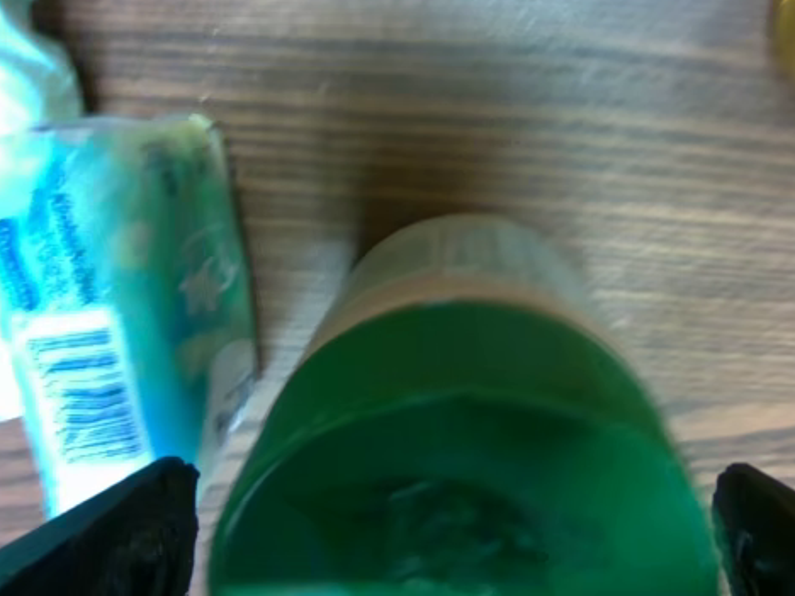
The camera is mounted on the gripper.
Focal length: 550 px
What's the camera depth reading for the barcode at x=78, y=369 in mm?
approximately 91 mm
Does the barcode at x=78, y=369 fit in 30 mm of space side to side? Answer yes or no.
yes
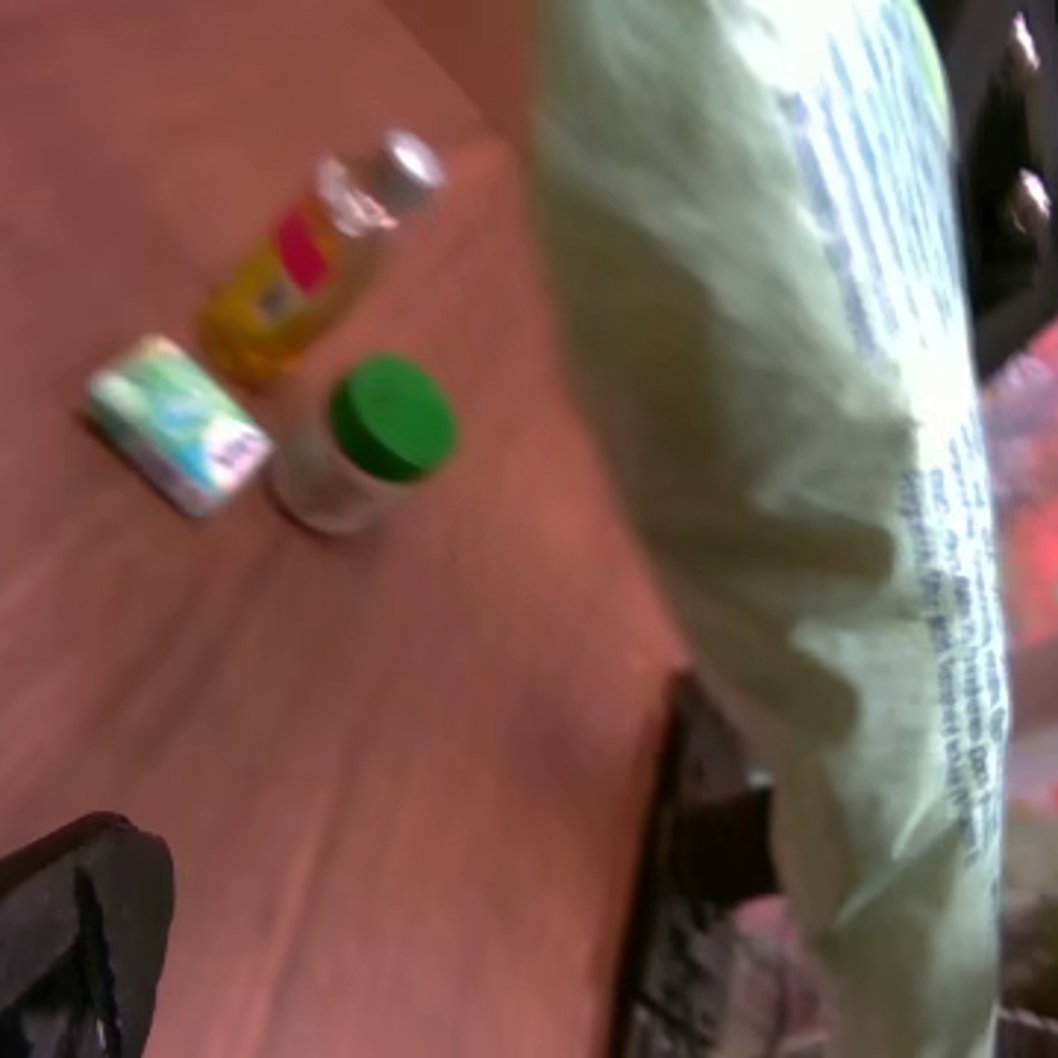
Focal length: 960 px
What's the camera depth reading for the green packet at x=168, y=415 in mm?
approximately 437 mm
Does the green packet at x=168, y=415 fit in 30 mm of space side to side? Answer yes or no.
no
